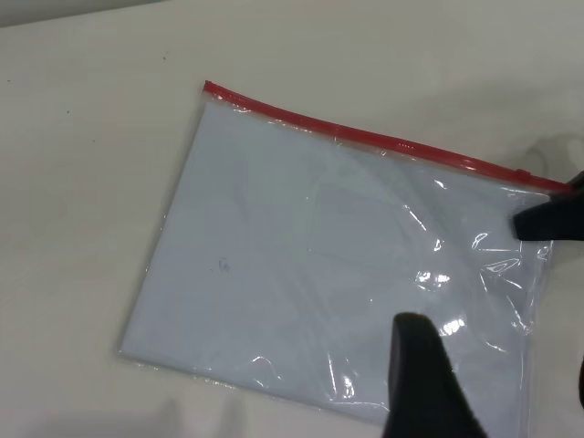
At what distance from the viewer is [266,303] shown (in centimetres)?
42.3

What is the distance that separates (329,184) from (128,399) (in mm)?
224

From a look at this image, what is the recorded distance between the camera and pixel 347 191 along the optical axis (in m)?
0.468

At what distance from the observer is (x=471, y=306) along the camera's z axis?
0.460m

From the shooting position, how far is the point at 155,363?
391 millimetres

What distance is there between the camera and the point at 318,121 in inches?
18.87

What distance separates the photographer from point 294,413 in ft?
1.318

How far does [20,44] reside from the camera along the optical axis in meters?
0.450

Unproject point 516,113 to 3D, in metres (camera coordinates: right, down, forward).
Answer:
(0.205, -0.106, 0.532)

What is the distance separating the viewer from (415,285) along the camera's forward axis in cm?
45.5

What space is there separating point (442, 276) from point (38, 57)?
0.370m

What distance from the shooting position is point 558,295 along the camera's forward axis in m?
0.478

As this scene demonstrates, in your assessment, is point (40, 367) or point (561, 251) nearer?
point (40, 367)

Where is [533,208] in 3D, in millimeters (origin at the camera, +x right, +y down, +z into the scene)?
(194, -14, 466)

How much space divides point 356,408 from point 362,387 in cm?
1.6

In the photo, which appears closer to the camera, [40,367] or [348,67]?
[40,367]

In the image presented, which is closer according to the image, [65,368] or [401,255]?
[65,368]

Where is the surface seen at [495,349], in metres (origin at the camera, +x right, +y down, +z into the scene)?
(0.158, 0.100, 0.452)

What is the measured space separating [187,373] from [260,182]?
0.159 metres

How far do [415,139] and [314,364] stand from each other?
0.715 feet

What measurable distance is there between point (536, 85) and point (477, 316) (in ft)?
0.803
